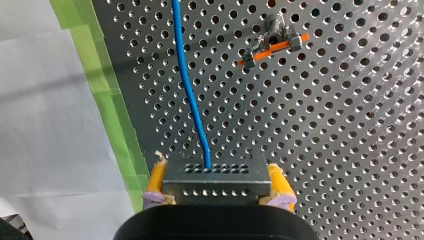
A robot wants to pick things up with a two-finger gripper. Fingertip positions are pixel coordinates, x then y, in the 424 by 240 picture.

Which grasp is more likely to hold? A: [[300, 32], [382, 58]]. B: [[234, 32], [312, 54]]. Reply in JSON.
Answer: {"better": "B", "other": "finger_hits_object"}

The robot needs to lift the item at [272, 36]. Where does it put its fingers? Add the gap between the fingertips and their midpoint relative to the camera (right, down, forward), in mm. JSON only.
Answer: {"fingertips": [[264, 17], [280, 66]], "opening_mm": 32, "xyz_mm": [37, -54, 189]}

